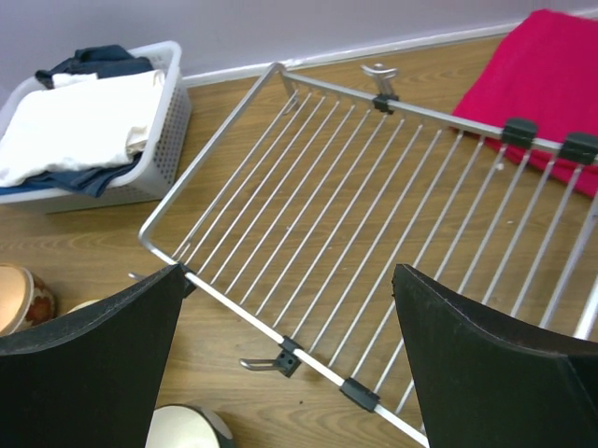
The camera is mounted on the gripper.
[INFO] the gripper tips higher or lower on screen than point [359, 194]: lower
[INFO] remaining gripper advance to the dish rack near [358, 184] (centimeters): 26.7
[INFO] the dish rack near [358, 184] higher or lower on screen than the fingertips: higher
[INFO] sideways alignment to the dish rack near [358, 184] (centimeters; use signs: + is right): +8.2
